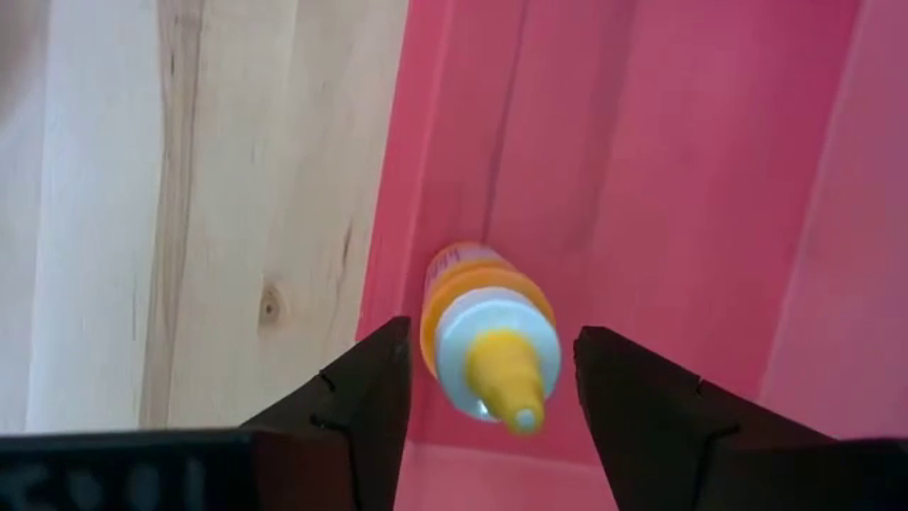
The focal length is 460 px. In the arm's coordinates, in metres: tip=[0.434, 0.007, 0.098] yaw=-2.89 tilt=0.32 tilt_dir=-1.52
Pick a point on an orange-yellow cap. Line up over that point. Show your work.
Orange-yellow cap: pixel (502, 359)
Where the gripper would land: (500, 339)
Offset right in the picture ~ -0.003 m
Offset up in the picture ~ 0.001 m
Picture right, in the arm's axes = (cos(yaw), sin(yaw)) = (cos(-2.89), sin(-2.89)) = (-0.969, -0.249)
Picture up, in the arm's axes = (-sin(yaw), cos(yaw)) = (0.249, -0.969)
Move = offset right * picture right + offset up * picture up = -0.003 * (-0.969, -0.249) + 0.001 * (0.249, -0.969) = (0.003, 0.000) m
Target = tip + move = (0.434, 0.007) + (0.003, 0.000) = (0.437, 0.007) m
Length of the move = sqrt(0.003**2 + 0.000**2) = 0.003 m
Lined up before moving (within 0.02 m)? 0.003 < 0.02, so yes
